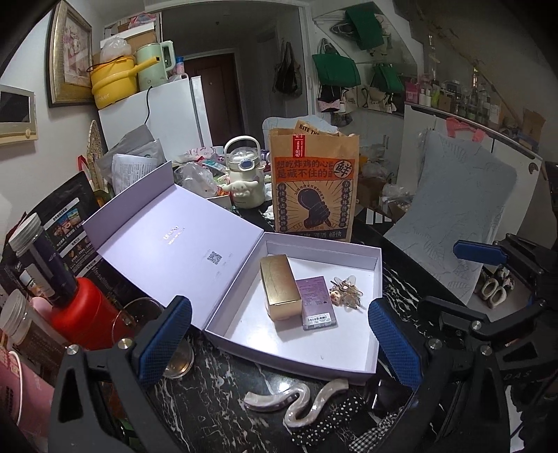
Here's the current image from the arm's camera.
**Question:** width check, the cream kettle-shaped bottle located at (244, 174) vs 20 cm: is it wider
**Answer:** No.

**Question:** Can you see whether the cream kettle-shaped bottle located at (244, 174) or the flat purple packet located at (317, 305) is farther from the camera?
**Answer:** The cream kettle-shaped bottle.

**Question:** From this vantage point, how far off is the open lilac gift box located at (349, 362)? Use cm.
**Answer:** 24.7 cm.

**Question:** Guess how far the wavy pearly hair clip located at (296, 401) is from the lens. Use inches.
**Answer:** 7.5 in.

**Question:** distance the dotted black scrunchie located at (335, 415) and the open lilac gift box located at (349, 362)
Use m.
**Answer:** 0.079 m.

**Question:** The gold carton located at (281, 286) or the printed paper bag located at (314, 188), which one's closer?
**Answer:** The gold carton.

